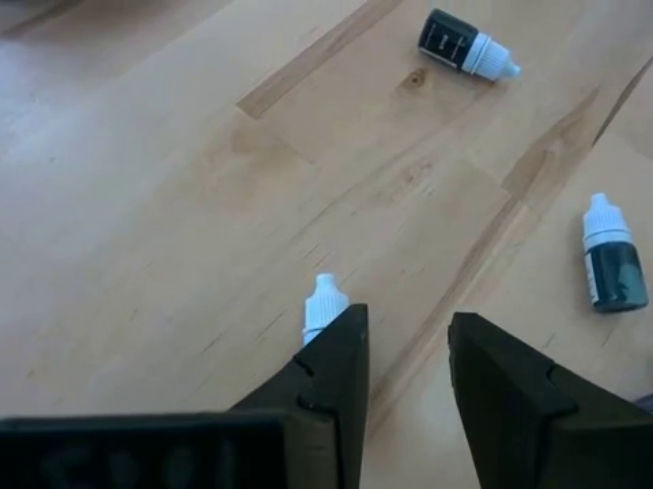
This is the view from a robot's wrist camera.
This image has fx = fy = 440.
* **farther from lens, the spot at (302, 19) or the spot at (223, 314):** the spot at (302, 19)
* **the spot at (396, 409) or the spot at (465, 215) in front:** the spot at (396, 409)
* **the spot at (26, 124) depth value:** 7.3 inches
* **the spot at (554, 178) range from camera:** 7.3 inches
